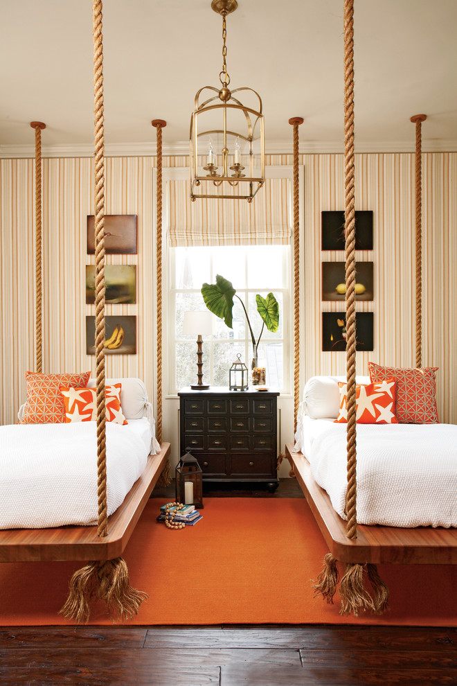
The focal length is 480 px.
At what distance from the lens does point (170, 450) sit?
14.4 ft

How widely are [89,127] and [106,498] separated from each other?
3239 mm

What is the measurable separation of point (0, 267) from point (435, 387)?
3915 mm

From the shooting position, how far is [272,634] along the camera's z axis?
2.04m

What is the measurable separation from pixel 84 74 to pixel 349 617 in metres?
3.61

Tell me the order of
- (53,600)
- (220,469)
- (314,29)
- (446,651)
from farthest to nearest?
(220,469) > (314,29) > (53,600) > (446,651)

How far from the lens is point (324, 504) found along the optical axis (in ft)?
8.69

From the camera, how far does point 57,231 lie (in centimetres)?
445

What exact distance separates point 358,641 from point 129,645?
0.94 metres

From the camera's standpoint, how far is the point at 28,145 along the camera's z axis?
4.42 metres

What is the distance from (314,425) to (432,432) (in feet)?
2.90

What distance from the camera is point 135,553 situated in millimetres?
2803

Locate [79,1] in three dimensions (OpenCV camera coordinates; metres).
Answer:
(-0.79, -1.82, 2.56)

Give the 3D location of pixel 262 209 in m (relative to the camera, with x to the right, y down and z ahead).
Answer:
(0.31, -1.23, 4.43)

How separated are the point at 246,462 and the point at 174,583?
5.22 feet

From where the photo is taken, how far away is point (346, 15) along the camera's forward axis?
199cm

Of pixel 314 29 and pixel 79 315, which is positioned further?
pixel 79 315

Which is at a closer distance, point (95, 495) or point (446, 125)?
point (95, 495)

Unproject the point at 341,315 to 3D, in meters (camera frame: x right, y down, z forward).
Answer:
(1.03, -0.25, 4.39)

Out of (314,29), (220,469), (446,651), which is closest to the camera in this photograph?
(446,651)

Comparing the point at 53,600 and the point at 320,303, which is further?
the point at 320,303

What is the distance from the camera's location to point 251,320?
451cm

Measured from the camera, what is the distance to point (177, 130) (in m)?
4.18
